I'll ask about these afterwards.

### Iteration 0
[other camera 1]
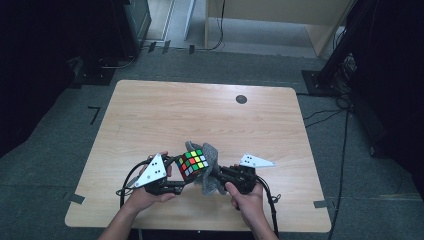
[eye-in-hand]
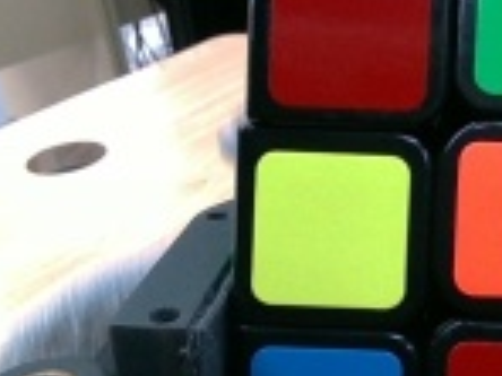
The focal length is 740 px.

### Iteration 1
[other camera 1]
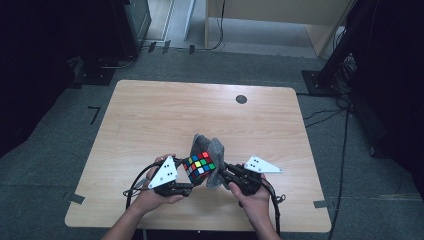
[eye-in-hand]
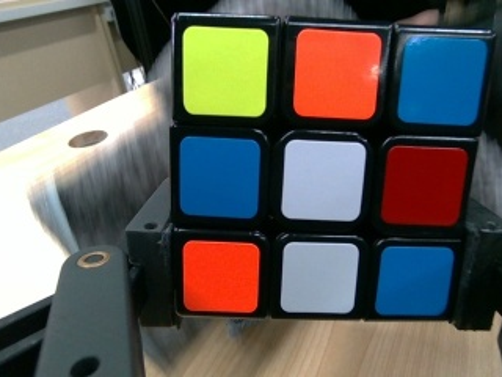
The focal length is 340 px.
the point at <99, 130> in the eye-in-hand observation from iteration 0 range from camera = 54.2 centimeters
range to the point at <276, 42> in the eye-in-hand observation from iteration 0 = 8.0 centimeters
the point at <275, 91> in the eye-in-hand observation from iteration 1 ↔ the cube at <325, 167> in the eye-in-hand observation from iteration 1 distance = 1.9 centimeters
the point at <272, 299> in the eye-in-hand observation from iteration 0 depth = 8.1 centimeters
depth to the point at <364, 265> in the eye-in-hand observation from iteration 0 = 7.8 centimeters
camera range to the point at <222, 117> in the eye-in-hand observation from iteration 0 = 53.4 centimeters
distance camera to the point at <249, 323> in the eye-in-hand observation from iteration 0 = 8.2 centimeters
